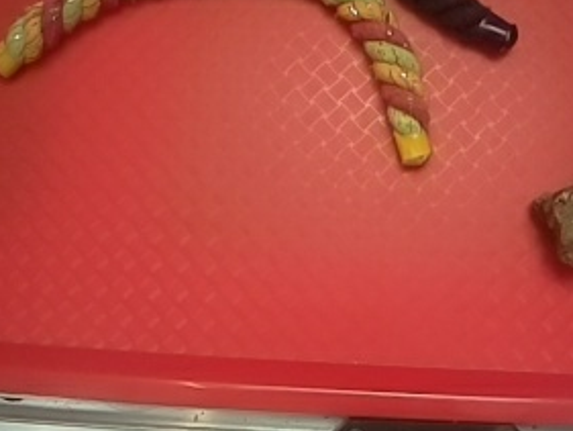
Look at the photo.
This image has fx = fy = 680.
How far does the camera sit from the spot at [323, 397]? 0.267 m
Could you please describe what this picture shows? A red tray with a woven-pattern surface holds a twisted multicoloured rope-like object, part of a dark twisted object and a rough brown lump at the right edge.
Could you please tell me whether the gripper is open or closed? Can't tell; no gripper is clearly visible.
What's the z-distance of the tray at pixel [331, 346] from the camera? 0.279 m
